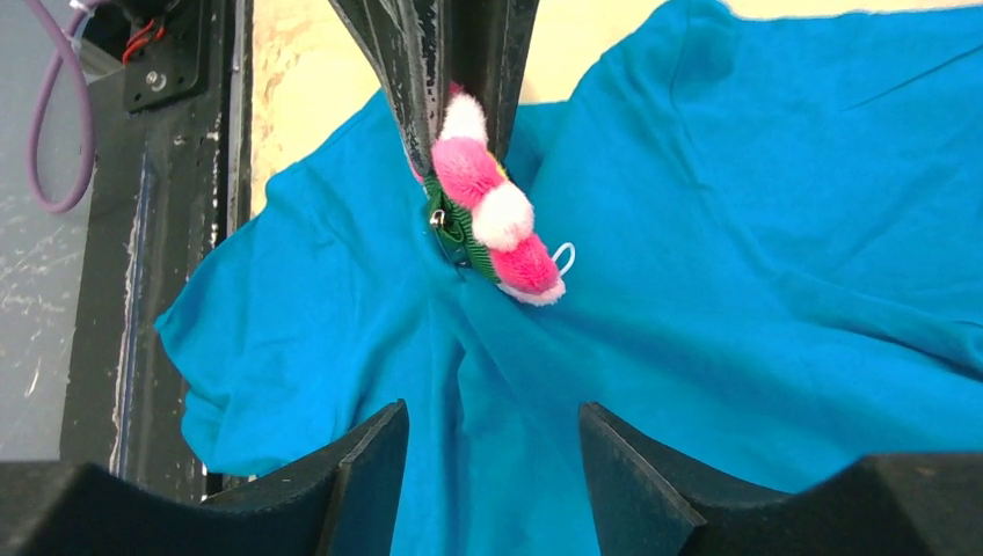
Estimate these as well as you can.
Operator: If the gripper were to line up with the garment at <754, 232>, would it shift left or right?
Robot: Right
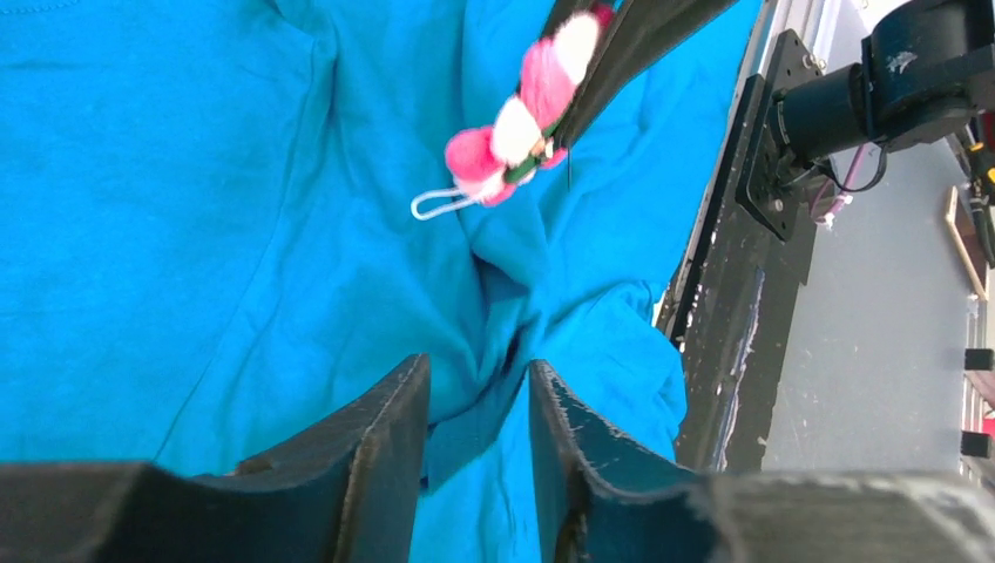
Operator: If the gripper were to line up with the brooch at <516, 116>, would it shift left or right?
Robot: Right
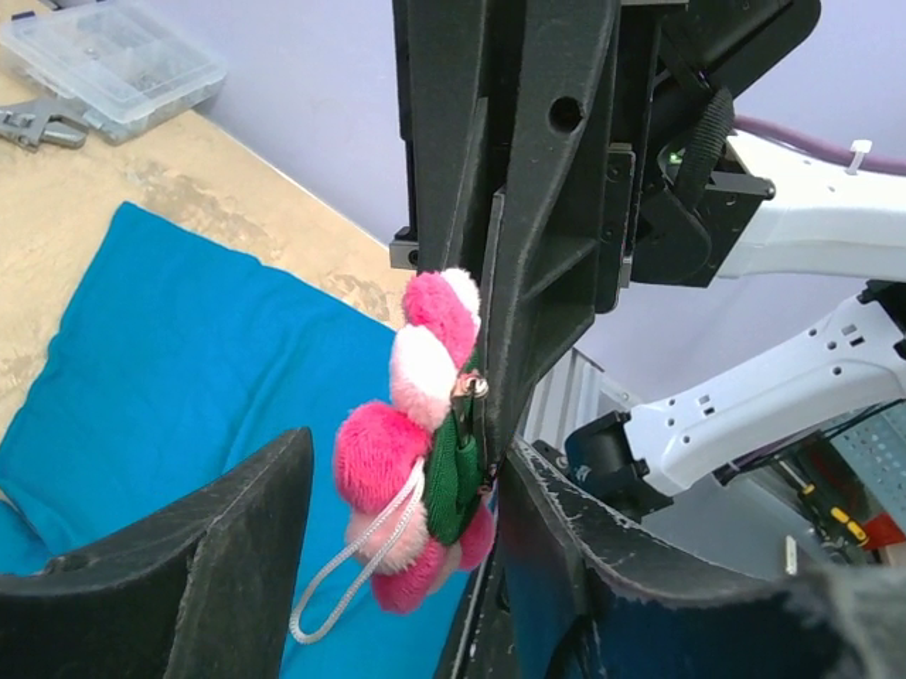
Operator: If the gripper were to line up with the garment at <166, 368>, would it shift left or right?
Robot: Left
